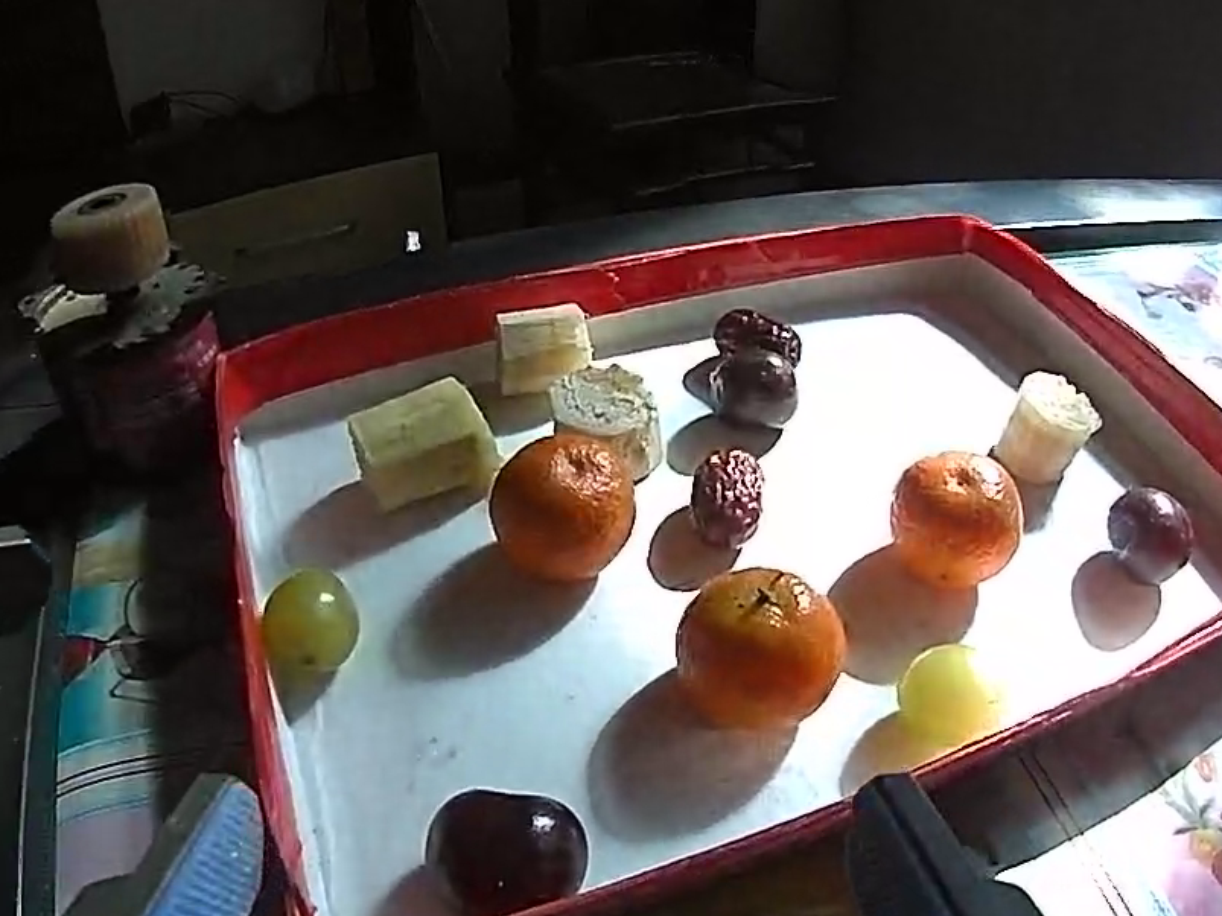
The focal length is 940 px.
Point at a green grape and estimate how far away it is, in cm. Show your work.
Location: (311, 618)
Edge pixels: (310, 569), (310, 674)
Size in pixels = 674 - 569 = 105 px
True size: about 2.5 cm
Depth = focal length * true size / size in pixels = 940 * 2.5 / 105 = 22.4 cm
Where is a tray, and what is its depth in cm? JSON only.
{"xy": [480, 673], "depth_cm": 22.2}
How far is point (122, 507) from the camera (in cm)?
27.6
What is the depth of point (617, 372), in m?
0.270
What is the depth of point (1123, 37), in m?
1.175
